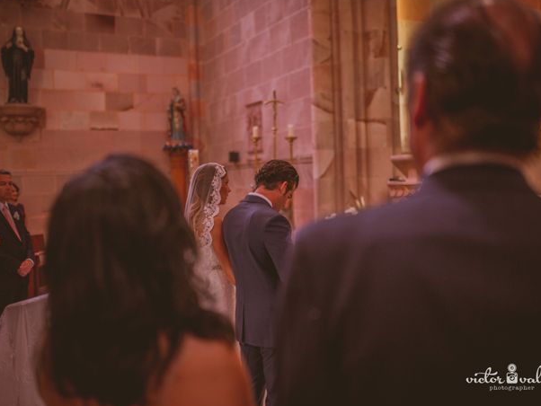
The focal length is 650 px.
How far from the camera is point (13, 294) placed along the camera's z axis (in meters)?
5.71

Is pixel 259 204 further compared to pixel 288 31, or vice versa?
pixel 288 31

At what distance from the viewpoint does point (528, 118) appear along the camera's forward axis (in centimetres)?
95

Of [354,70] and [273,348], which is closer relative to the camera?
[273,348]

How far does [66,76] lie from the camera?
10372 millimetres

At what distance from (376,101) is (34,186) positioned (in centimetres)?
554

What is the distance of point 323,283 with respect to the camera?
95 cm

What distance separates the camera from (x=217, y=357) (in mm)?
1131

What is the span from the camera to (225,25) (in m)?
10.5

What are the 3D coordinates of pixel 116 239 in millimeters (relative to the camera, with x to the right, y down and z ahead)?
(-262, 62, 1114)

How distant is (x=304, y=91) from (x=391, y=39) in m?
1.19

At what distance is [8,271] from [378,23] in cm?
492

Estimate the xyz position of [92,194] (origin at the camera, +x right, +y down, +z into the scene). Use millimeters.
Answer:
(-308, -15, 1129)

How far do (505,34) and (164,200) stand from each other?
63 centimetres

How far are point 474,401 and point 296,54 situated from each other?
7.56m

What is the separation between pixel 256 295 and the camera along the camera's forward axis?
10.9 feet

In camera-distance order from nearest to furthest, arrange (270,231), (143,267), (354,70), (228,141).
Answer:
(143,267) → (270,231) → (354,70) → (228,141)

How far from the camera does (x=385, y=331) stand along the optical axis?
3.01ft

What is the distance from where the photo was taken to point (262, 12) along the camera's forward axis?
9094 millimetres

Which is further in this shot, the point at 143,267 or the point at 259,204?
the point at 259,204

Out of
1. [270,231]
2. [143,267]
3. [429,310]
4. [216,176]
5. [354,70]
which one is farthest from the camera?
[354,70]

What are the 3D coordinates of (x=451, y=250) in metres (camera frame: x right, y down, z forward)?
(0.25, 0.07, 0.91)

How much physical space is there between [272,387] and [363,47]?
5386mm
